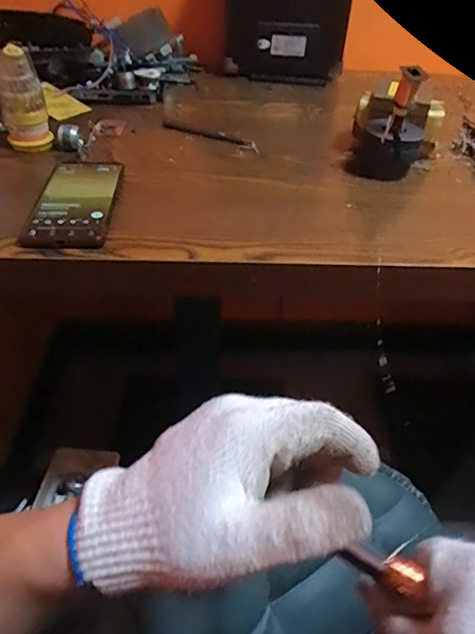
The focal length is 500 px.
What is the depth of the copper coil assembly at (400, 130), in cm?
57.9
